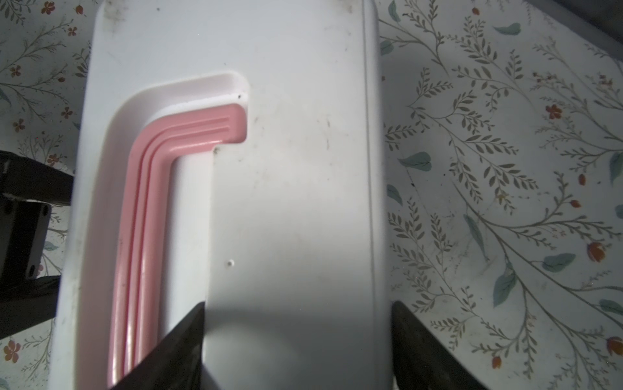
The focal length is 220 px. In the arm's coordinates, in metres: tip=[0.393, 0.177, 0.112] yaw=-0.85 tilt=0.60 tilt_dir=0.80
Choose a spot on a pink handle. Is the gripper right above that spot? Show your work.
Pink handle: pixel (187, 133)
Where the gripper would land: (298, 315)
Gap right in the image ≈ -0.050 m
Gap up in the image ≈ 0.075 m
Image right, in the arm's axes = (cos(yaw), sin(yaw)) = (cos(-0.85), sin(-0.85)) = (0.660, -0.751)
Image up, in the arm's axes = (-sin(yaw), cos(yaw)) = (0.751, 0.660)
Move = gap right × image right + gap up × image up = -0.050 × (0.660, -0.751) + 0.075 × (0.751, 0.660) = (0.023, 0.087) m
New position = tip + move = (0.393, 0.177) + (0.023, 0.087) = (0.416, 0.264) m
Length of the move = √(0.023² + 0.087²) = 0.090 m
Lined up (within 0.02 m)? 0.090 ≥ 0.02, so no
